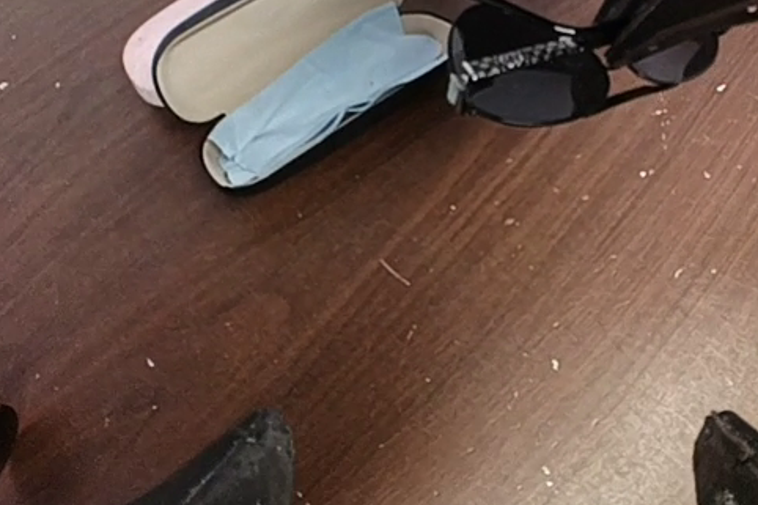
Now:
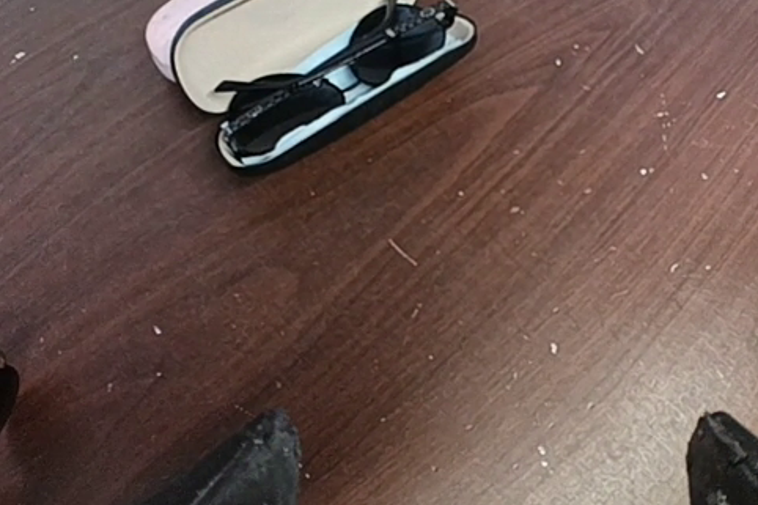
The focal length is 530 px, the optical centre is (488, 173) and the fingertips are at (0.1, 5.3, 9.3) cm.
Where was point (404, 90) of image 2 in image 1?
[392, 106]
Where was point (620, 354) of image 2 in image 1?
[624, 367]
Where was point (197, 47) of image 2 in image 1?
[179, 64]
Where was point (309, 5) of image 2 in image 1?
[292, 16]
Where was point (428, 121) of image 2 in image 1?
[416, 134]
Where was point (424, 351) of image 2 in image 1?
[421, 373]
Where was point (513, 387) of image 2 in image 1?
[514, 407]
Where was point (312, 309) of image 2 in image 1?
[304, 335]
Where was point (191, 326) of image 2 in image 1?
[183, 357]
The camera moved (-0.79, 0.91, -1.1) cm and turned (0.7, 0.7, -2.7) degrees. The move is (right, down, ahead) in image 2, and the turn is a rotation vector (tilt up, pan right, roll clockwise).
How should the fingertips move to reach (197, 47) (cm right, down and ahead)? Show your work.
Match in image 1: (179, 64)
Lens distortion: too large to triangulate
Depth ≈ 23.0 cm
Right of the camera ≈ -14.4 cm
Down from the camera ≈ -6.2 cm
From the fingertips = (right, down, depth) − fingertips = (-14.4, -6.2, 23.0) − (0.1, 5.3, 9.3) = (-14.5, -11.5, 13.7) cm
If I closed now, would that point be between the fingertips? no
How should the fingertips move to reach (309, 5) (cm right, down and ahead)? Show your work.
Match in image 1: (292, 16)
Lens distortion: too large to triangulate
Depth ≈ 26.9 cm
Right of the camera ≈ -9.8 cm
Down from the camera ≈ -9.2 cm
From the fingertips = (right, down, depth) − fingertips = (-9.8, -9.2, 26.9) − (0.1, 5.3, 9.3) = (-9.9, -14.5, 17.6) cm
If I closed now, would that point be between the fingertips? no
